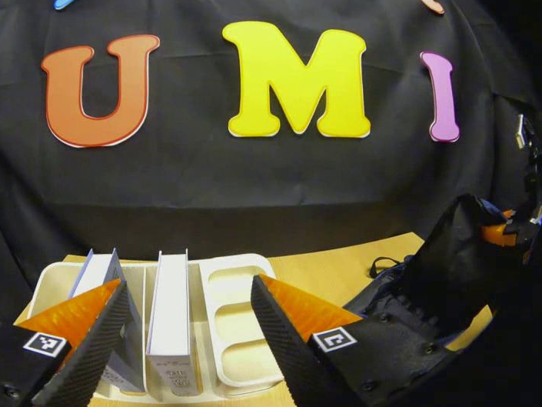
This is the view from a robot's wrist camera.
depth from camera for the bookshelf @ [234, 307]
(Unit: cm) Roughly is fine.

About 28cm

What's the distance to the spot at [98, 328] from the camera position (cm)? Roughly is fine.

About 7cm

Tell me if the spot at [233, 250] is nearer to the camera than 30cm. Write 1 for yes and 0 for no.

0

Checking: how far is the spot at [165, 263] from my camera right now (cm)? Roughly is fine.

About 24cm

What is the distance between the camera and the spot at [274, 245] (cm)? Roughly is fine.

About 61cm

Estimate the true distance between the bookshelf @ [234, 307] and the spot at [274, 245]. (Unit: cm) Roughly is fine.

About 34cm

